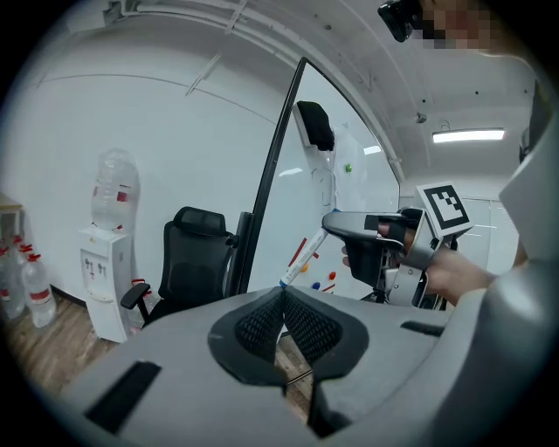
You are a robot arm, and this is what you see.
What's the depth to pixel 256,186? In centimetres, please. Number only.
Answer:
26
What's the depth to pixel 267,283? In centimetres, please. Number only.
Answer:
28
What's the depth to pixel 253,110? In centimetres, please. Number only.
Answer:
23
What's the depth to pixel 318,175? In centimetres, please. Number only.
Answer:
33
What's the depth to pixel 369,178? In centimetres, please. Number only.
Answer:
50
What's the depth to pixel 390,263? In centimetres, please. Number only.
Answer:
15
